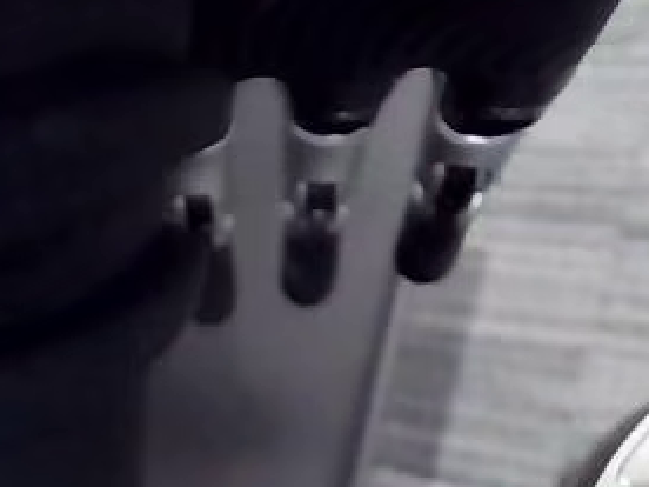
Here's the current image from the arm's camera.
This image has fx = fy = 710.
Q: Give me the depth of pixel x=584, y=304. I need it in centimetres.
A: Its depth is about 57.6 centimetres.
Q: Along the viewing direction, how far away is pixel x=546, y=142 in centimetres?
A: I'd estimate 62.4 centimetres.
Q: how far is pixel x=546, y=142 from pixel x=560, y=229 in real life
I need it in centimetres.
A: Around 7.4 centimetres.
